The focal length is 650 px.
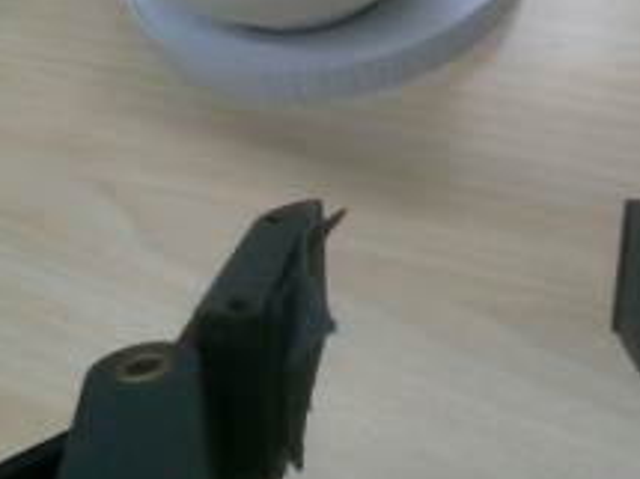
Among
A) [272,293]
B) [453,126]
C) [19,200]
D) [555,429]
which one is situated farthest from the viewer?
[19,200]

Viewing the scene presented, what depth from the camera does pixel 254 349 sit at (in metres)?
0.074

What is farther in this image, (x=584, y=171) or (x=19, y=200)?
(x=19, y=200)

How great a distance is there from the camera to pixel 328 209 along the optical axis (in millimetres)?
205

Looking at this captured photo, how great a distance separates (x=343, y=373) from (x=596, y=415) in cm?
6.5

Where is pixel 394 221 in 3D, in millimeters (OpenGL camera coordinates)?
(23, 6, -198)

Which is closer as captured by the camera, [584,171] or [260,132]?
[584,171]

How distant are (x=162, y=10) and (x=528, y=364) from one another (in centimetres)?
19.1

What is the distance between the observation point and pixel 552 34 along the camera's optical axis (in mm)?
229

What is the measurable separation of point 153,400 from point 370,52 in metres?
0.179

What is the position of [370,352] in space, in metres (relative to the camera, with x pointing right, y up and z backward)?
(0.014, -0.030, -0.176)

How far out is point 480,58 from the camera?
0.229 metres

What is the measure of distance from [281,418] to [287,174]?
0.476ft

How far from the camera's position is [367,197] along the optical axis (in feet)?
0.673

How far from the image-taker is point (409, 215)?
0.650ft

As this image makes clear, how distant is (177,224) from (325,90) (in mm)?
69

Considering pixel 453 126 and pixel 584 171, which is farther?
pixel 453 126

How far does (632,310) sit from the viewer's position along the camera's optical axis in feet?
0.316

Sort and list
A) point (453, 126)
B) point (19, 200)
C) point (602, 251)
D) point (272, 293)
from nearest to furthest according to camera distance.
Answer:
1. point (272, 293)
2. point (602, 251)
3. point (453, 126)
4. point (19, 200)

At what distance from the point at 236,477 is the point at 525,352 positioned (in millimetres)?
109

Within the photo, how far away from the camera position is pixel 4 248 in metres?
0.224

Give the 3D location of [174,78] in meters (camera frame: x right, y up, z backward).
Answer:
(-0.055, 0.062, -0.254)

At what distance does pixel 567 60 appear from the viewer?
220 millimetres
